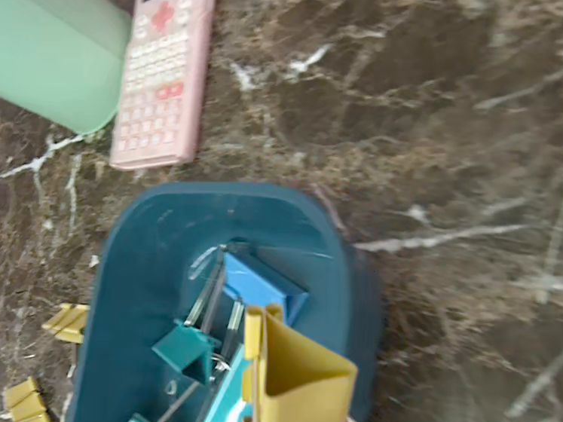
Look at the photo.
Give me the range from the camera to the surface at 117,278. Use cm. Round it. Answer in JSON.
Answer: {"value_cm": 29}
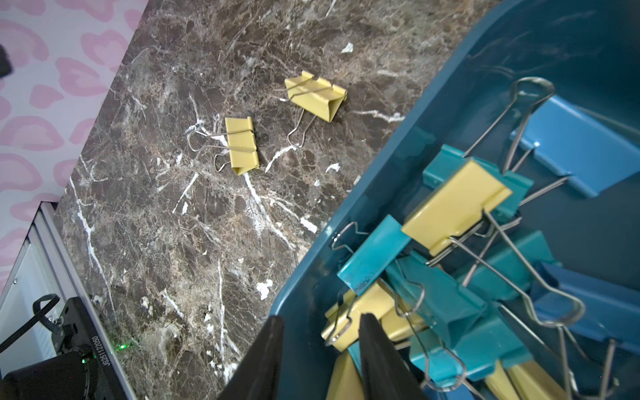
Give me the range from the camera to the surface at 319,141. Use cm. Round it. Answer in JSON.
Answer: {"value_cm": 20}
